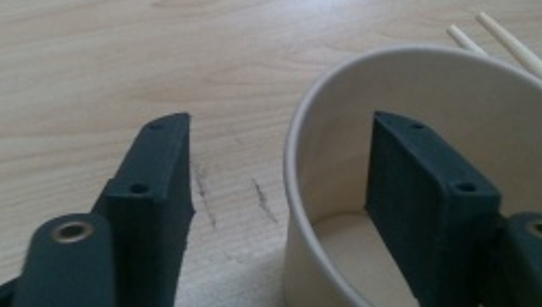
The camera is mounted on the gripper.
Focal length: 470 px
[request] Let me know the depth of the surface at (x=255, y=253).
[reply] About 17.1 centimeters.
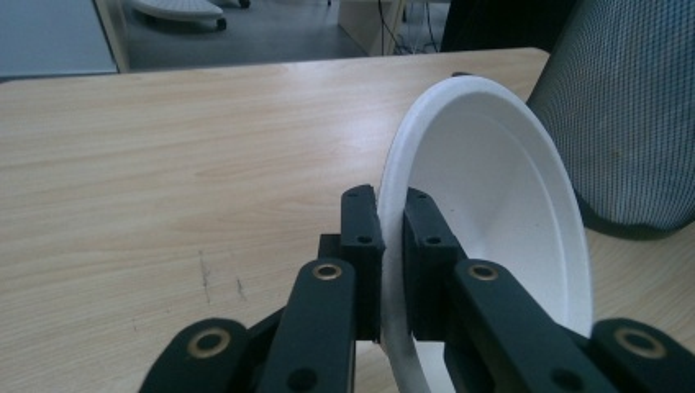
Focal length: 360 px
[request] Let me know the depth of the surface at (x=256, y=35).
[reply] About 183.4 centimeters.
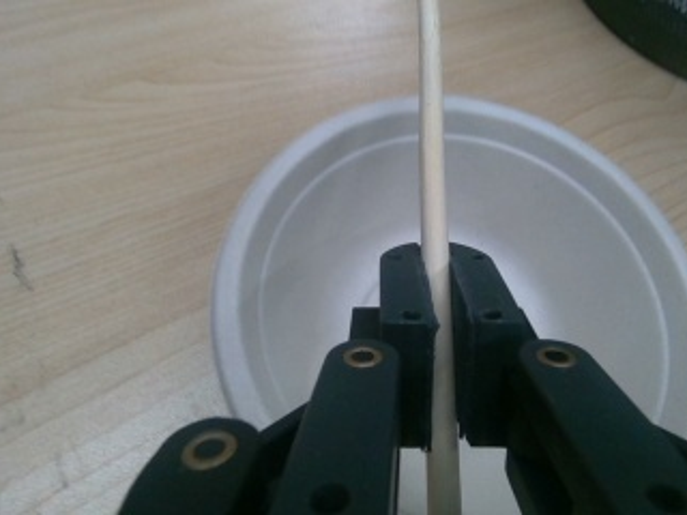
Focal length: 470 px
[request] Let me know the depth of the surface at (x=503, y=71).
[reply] About 22.1 centimeters.
